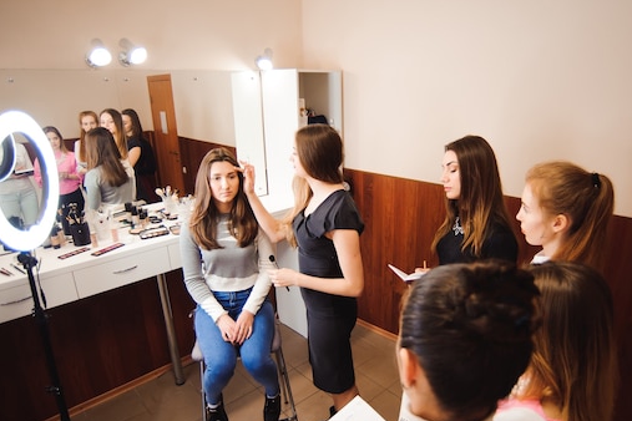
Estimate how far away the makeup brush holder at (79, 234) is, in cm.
199.5
